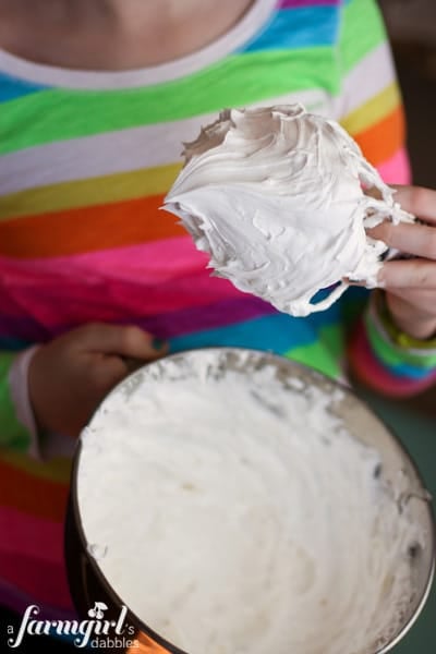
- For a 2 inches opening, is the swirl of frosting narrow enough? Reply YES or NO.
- NO.
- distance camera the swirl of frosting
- 23.9 inches.
